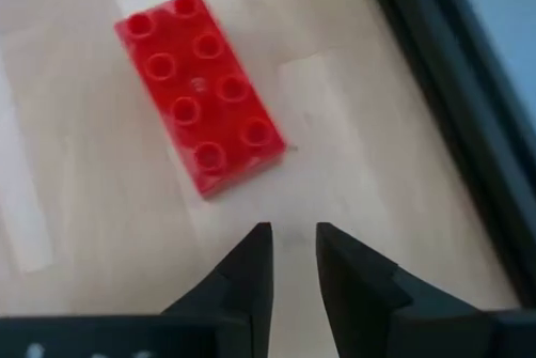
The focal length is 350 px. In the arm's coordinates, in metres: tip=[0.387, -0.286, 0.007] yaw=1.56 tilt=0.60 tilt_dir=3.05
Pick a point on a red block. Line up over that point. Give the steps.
Red block: pixel (226, 138)
Going straight down, the gripper lands at: (289, 245)
Offset right in the picture ~ -0.022 m
Offset up in the picture ~ 0.032 m
Picture right, in the arm's axes = (cos(yaw), sin(yaw)) = (cos(1.56), sin(1.56)) = (0.011, 1.000)
Picture up, in the arm's axes = (-sin(yaw), cos(yaw)) = (-1.000, 0.011)
Move = offset right * picture right + offset up * picture up = -0.022 * (0.011, 1.000) + 0.032 * (-1.000, 0.011) = (-0.032, -0.022) m
Target = tip + move = (0.387, -0.286) + (-0.032, -0.022) = (0.355, -0.308) m
Distance to move = sqrt((-0.032)**2 + (-0.022)**2) = 0.039 m
Lined up to begin with (within 0.02 m)? 0.039 >= 0.02, so no
